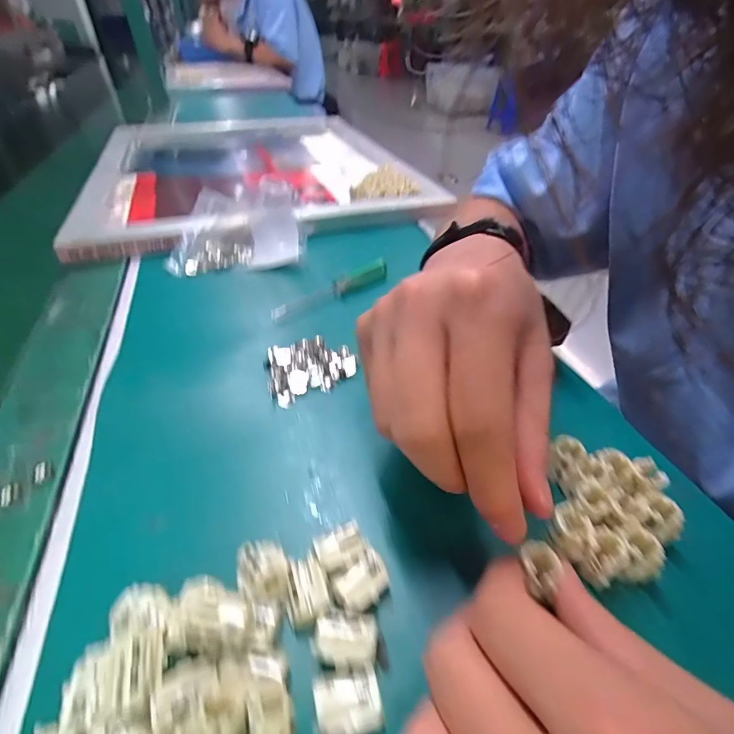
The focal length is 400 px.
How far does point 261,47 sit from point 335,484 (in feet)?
5.366

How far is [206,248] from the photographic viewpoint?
0.387 m

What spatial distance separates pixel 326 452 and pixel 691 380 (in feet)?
0.744

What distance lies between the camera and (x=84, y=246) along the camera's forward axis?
0.368m

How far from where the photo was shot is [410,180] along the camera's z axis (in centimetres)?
50.2

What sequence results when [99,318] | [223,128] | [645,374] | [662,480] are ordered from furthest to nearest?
[223,128]
[99,318]
[645,374]
[662,480]

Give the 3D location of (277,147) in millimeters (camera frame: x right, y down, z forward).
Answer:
(-157, -384, 706)

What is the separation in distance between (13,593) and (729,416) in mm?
367

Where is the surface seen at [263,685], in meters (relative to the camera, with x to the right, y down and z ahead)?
(-0.035, 0.107, 0.135)

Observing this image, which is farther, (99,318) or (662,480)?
(99,318)

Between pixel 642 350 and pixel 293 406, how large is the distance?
0.801ft

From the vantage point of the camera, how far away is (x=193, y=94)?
1.089m

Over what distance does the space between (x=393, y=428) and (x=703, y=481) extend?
23.3 centimetres

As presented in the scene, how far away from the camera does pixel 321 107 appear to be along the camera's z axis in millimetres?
1584

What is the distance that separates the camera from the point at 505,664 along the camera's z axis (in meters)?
0.108

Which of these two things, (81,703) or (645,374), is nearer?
(81,703)

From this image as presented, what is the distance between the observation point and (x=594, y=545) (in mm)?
166

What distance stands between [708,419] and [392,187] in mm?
393

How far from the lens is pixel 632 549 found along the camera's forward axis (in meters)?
0.164

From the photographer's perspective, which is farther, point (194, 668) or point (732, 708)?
point (194, 668)

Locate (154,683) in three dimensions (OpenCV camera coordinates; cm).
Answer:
(-7.2, 10.7, 13.6)

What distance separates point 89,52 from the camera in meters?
1.582

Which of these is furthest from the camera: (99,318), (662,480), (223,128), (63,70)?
(63,70)
